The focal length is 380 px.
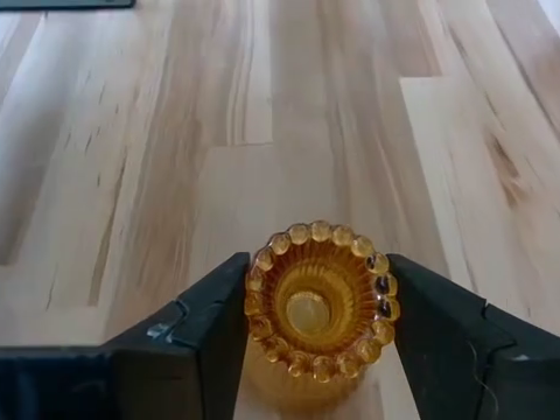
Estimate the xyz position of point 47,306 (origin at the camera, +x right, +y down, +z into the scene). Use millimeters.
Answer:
(-110, 46, 179)

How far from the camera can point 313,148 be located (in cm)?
22.3

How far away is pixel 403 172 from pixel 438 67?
0.094m

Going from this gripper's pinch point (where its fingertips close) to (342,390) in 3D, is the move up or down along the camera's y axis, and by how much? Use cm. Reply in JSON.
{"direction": "down", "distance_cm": 5.7}

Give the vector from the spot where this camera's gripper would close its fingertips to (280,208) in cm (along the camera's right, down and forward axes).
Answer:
(-1.2, -2.1, 9.4)

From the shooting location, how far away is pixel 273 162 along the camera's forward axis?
218 mm

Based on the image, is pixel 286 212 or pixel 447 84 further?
pixel 447 84

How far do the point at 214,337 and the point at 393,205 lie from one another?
0.515 feet

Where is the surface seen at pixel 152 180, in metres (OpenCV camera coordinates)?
(-0.072, -0.017, 0.214)

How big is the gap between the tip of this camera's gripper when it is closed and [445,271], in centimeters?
10.3

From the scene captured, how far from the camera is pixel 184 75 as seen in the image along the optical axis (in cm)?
25.4

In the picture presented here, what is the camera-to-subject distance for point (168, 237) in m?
0.196

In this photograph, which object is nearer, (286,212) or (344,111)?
(286,212)

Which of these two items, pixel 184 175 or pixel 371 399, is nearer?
pixel 371 399

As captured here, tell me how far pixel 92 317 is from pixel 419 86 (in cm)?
23.3

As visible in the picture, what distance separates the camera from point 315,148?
0.223 metres

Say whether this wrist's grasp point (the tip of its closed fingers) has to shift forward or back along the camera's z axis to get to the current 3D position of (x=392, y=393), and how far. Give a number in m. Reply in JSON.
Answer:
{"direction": "forward", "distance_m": 0.049}

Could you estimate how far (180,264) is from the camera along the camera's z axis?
189mm

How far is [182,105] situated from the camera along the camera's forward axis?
0.241 meters

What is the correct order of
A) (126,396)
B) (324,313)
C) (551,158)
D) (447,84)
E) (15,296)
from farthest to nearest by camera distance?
(447,84) > (551,158) > (15,296) > (324,313) > (126,396)

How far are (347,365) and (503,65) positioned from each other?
0.844 feet

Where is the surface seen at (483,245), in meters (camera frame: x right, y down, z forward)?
(0.104, 0.018, 0.191)

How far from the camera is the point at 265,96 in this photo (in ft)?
0.801

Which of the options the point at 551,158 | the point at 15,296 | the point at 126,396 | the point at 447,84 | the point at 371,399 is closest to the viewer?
the point at 126,396

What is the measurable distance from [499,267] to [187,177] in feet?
0.560

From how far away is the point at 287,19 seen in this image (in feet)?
0.924

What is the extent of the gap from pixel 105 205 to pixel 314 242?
15.3cm
